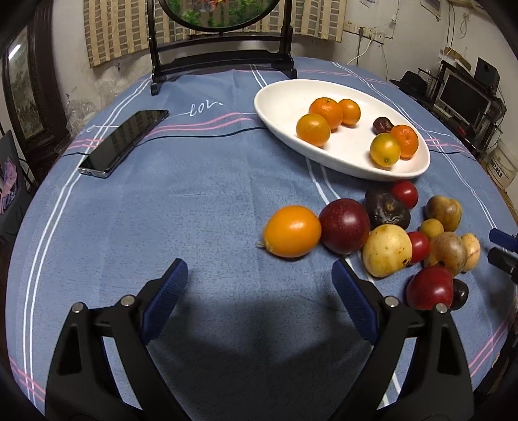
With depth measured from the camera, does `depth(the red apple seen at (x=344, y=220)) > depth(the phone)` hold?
no
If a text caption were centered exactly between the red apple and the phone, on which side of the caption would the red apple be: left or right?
right
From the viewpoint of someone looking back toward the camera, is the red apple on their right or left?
left
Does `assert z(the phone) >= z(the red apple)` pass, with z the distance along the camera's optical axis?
yes
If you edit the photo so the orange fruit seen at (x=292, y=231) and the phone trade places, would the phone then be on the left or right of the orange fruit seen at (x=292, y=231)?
right
